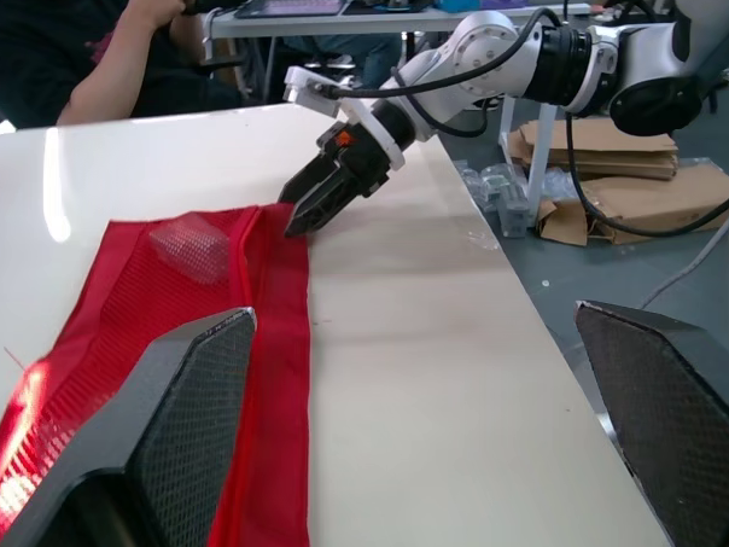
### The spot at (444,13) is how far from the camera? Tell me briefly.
Around 107.2 centimetres.

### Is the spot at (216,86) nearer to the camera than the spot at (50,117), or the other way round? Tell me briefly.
The spot at (50,117) is closest.

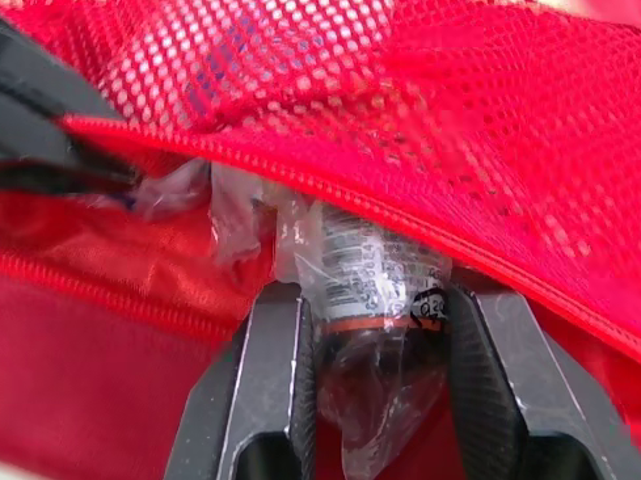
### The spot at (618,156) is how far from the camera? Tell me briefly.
Around 12.1 centimetres.

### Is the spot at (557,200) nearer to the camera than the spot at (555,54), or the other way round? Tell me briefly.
The spot at (557,200) is closest.

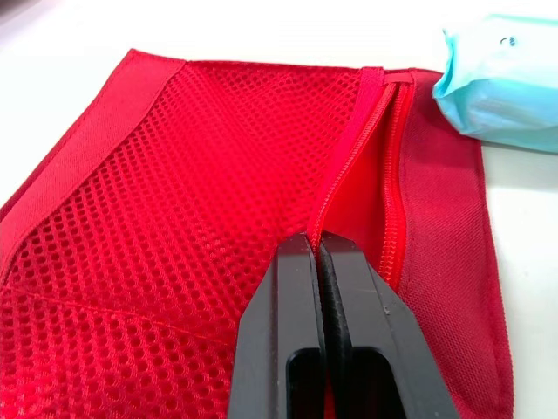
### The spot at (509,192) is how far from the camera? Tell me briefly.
Around 12.3 centimetres.

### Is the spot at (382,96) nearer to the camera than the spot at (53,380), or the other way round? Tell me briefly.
The spot at (53,380) is closest.

